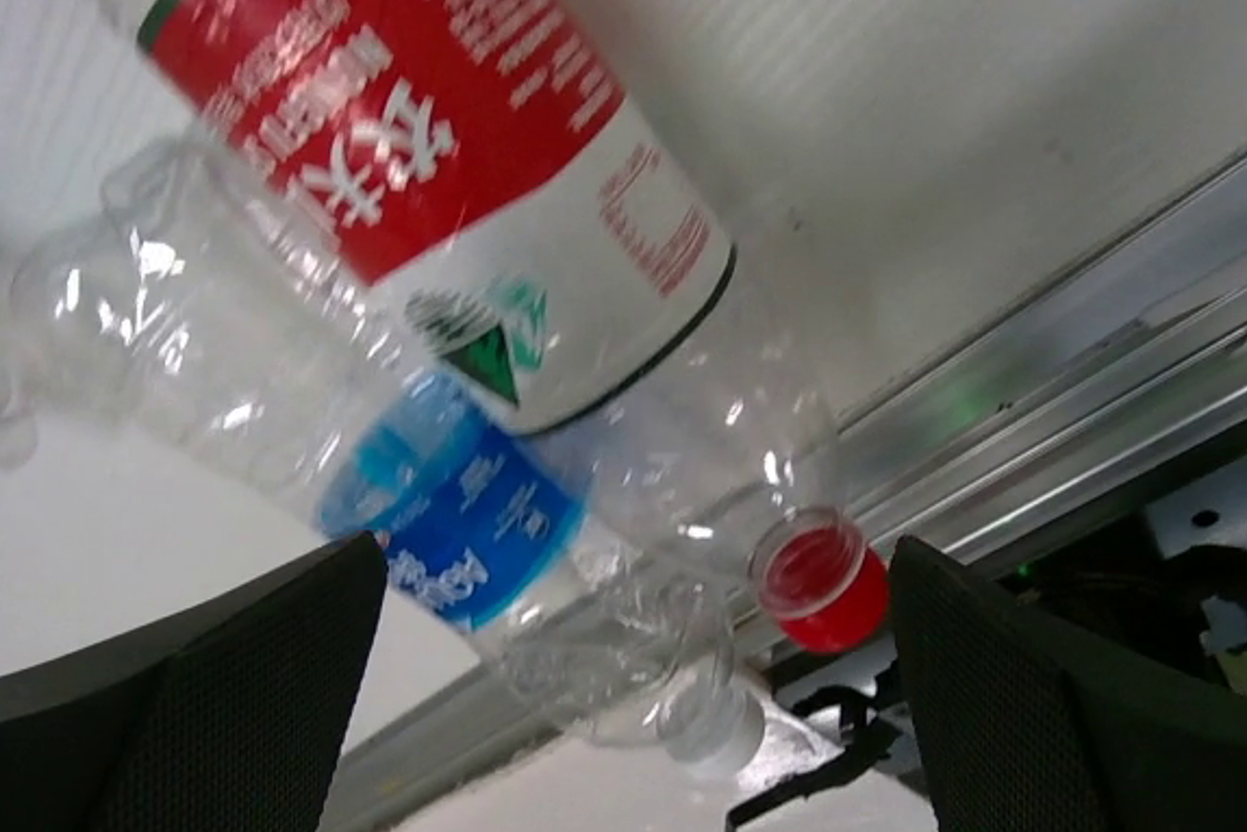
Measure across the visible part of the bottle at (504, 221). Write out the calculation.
Actual size ≈ 5.5 cm
Endpoints: (404, 317), (629, 103)
Size in the image = √((629 − 404)² + (317 − 103)²) = 311 px
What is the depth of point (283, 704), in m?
0.114
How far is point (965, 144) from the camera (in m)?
0.178
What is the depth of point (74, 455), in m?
0.278
